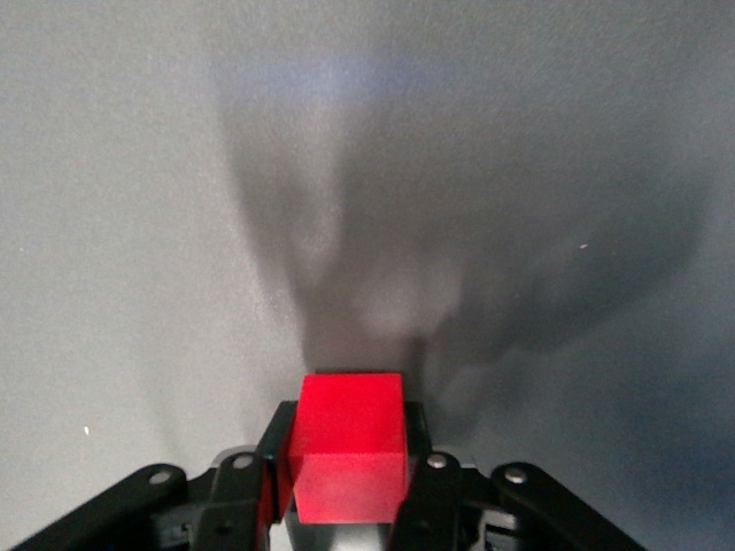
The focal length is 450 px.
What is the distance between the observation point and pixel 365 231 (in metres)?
0.139

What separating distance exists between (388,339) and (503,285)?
0.044 m

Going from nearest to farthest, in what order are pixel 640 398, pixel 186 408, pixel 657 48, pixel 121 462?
pixel 657 48 < pixel 640 398 < pixel 186 408 < pixel 121 462

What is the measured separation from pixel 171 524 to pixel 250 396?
73 millimetres

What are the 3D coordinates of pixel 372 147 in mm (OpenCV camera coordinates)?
(1, -37, 126)

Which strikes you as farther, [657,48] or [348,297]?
[348,297]

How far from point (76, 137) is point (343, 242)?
0.086 metres

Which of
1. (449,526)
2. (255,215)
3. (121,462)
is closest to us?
(449,526)

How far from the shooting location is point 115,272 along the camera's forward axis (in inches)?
6.04

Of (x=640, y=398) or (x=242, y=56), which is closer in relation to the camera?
(x=242, y=56)

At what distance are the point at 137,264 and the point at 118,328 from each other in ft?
0.103

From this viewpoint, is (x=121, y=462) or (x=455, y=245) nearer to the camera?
(x=455, y=245)

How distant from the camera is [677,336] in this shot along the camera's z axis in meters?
0.149

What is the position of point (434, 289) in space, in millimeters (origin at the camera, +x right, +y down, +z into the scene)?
(21, 4, 147)

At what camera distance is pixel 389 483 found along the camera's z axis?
0.434 ft

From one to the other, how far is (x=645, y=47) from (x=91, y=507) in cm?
17.2

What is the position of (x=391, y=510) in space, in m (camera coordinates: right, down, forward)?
(0.006, 0.073, 0.138)

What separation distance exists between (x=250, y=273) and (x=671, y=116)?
5.15 inches

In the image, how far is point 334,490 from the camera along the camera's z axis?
0.134 meters

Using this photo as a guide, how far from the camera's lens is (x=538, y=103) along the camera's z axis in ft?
0.385

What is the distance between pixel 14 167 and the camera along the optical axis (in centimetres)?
13.8

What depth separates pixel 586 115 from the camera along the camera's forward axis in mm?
118

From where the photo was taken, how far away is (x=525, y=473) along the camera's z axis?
0.353ft
